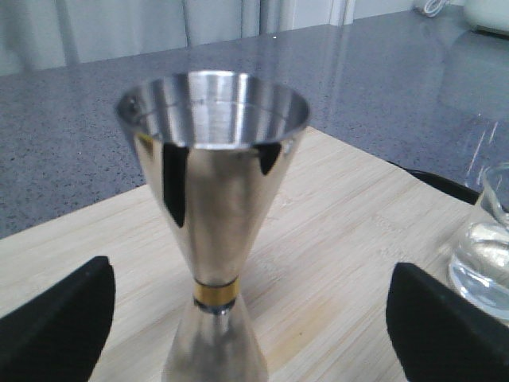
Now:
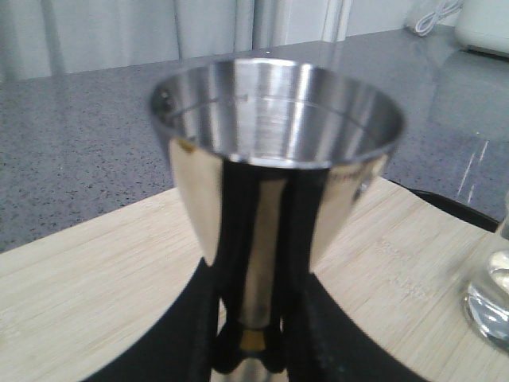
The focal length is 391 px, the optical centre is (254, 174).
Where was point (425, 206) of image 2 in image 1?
[420, 185]
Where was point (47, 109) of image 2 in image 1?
[64, 98]
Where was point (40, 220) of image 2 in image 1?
[63, 199]
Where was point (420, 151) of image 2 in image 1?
[421, 133]
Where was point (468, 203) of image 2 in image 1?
[464, 181]
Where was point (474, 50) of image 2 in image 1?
[483, 30]
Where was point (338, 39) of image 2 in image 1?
[345, 22]
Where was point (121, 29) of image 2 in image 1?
[131, 19]
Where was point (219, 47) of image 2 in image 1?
[226, 33]
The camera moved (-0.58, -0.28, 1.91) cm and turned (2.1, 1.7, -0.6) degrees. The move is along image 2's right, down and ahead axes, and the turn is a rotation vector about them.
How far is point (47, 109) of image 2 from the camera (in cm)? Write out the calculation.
In image 1: (64, 98)
Lens distortion: small
Without the rotation = (64, 98) rotated by (-2.1, -1.7, 0.6) degrees = (52, 110)
Parallax in x = 52 - 47 = 5 px, too small to triangulate
Estimated depth: about 40.4 cm
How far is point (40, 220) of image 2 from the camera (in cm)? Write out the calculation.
In image 1: (63, 199)
Lens distortion: small
Without the rotation = (63, 199) rotated by (-2.1, -1.7, 0.6) degrees = (47, 212)
Parallax in y = 212 - 220 = -8 px, too small to triangulate
Estimated depth: about 25.3 cm
